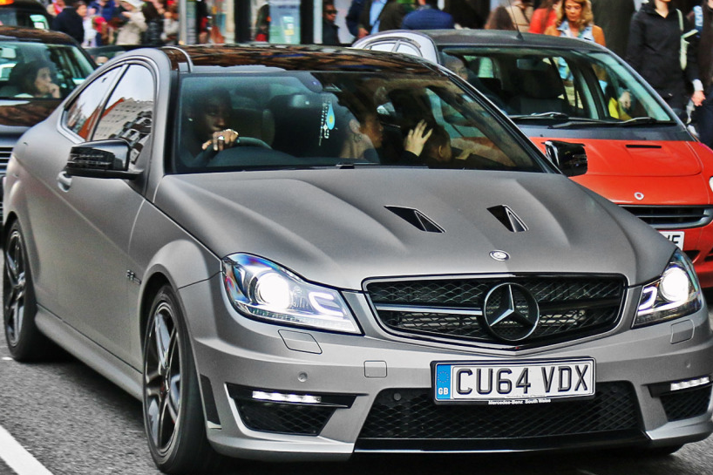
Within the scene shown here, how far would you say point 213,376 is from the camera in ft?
16.3

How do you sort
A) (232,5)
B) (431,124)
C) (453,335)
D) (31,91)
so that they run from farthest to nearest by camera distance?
(232,5), (31,91), (431,124), (453,335)

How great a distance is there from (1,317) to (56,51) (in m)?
4.79

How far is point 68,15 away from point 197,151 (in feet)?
67.1

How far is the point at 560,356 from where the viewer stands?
193 inches

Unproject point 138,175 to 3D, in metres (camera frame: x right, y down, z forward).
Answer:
(-0.79, -0.22, 5.86)

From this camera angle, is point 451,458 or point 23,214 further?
point 23,214

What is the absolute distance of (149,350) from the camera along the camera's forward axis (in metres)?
5.51

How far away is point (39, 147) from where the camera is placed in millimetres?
7304

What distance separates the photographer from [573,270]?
501cm

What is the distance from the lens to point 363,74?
6412 mm

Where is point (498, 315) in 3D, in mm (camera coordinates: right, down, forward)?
(428, 234, 4885)

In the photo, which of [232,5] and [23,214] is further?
[232,5]

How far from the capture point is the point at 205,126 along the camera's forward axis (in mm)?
6010

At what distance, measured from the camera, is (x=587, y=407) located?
5013mm

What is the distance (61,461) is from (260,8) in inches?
702

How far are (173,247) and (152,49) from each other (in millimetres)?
1603

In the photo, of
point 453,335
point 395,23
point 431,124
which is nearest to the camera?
point 453,335

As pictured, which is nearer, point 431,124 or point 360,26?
point 431,124

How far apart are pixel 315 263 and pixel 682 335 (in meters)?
1.21

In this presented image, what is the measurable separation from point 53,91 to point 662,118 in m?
5.02

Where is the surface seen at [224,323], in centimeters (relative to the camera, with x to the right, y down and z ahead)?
(-40, 26, 493)

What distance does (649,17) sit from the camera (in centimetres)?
1409
